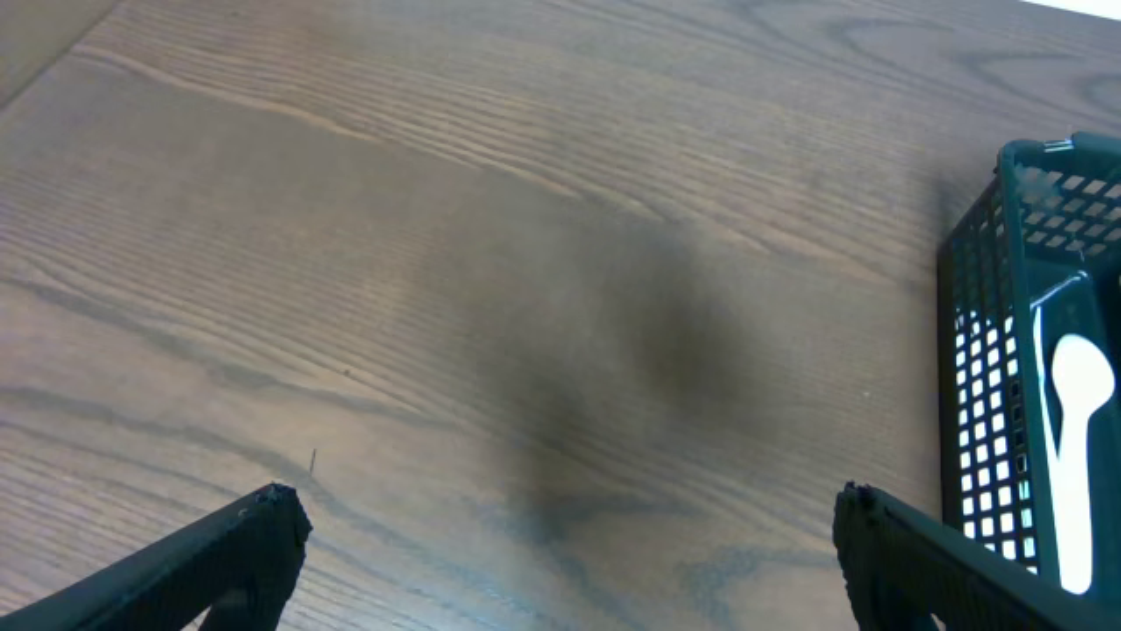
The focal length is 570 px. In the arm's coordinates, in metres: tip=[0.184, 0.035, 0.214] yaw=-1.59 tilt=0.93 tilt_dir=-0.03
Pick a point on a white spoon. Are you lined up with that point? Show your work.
White spoon: pixel (1079, 368)
Spot straight below the gripper: (550, 580)
Gap right in the picture ≈ 0.325 m
Gap up in the picture ≈ 0.120 m
Picture right, in the arm's axes = (cos(yaw), sin(yaw)) = (cos(-1.59), sin(-1.59)) = (-0.019, -1.000)
Picture up, in the arm's axes = (-sin(yaw), cos(yaw)) = (1.000, -0.019)
Move = gap right × picture right + gap up × picture up = 0.325 × (-0.019, -1.000) + 0.120 × (1.000, -0.019) = (0.114, -0.327) m
Goal = tip + move = (0.184, 0.035) + (0.114, -0.327) = (0.298, -0.292) m
Distance to move = √(0.114² + (-0.327)²) = 0.346 m
Lined up (within 0.02 m)? 0.346 ≥ 0.02, so no
